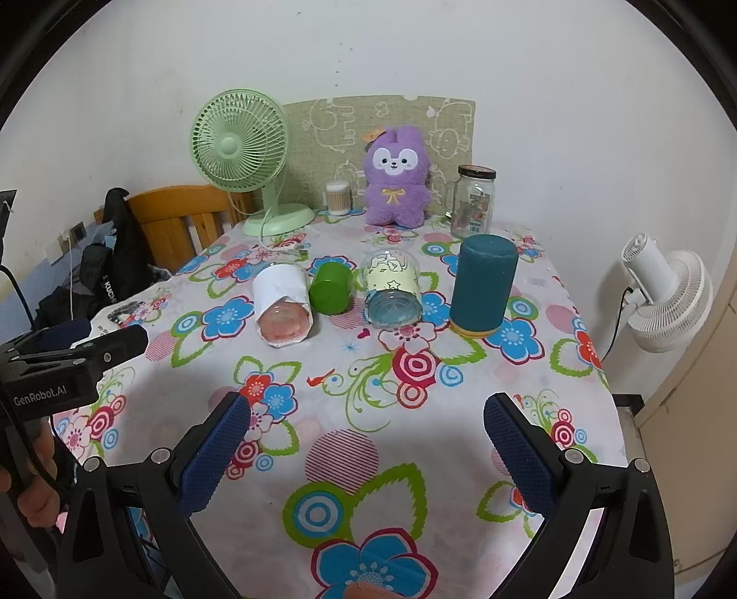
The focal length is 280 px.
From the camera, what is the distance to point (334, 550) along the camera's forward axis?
148 mm

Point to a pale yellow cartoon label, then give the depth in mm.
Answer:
[390,278], 298 mm

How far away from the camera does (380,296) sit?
0.29m

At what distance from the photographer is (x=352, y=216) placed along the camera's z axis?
63.0cm

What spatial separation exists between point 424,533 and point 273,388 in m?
0.19

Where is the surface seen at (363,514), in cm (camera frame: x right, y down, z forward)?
(-0.2, 14.7, 17.1)

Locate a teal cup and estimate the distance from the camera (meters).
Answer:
(481, 285), 0.267 meters

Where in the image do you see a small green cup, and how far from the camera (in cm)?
(331, 288), 32.6 cm

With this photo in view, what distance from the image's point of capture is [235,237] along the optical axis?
1.896 ft

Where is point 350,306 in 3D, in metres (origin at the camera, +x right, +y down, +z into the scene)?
(-0.020, -0.011, 0.362)

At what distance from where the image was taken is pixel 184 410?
0.786 ft

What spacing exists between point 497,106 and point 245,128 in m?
0.51

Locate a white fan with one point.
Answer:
(663,295)

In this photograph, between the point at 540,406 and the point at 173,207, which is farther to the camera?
the point at 173,207

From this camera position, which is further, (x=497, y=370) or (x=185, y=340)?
(x=185, y=340)

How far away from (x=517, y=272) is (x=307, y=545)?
0.47 m

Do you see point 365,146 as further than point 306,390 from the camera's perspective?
Yes

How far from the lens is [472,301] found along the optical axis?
0.28 metres

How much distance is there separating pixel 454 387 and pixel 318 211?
0.57 m

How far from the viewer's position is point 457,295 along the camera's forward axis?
0.984ft

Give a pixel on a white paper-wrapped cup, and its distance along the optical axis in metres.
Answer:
(282, 304), 0.280 metres

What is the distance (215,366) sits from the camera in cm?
28.8
